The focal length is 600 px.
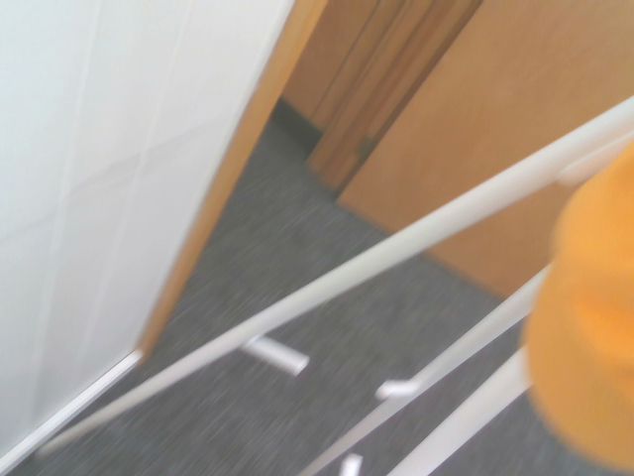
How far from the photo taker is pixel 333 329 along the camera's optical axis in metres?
1.793

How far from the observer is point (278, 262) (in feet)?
5.724

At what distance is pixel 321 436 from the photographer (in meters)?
1.599

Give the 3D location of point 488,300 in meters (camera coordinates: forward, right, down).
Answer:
(2.174, 0.615, 0.247)

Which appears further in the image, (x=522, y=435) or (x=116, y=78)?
(x=522, y=435)

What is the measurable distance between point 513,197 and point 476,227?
1.653 metres

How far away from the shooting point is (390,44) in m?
1.604

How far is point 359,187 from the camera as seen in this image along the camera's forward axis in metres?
1.928

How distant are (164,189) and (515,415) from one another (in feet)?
5.196

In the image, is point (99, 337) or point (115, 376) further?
point (115, 376)

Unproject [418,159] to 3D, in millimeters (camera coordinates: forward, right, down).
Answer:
(1768, 295, -216)

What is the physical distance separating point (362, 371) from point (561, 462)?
2.382 ft

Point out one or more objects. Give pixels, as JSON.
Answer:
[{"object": "cap", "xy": [584, 348]}]

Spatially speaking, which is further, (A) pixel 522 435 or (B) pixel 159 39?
(A) pixel 522 435

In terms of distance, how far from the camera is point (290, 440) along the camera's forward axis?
1548 mm

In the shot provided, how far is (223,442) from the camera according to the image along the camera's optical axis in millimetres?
1458

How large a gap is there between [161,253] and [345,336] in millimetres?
971

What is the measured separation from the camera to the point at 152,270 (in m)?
0.953
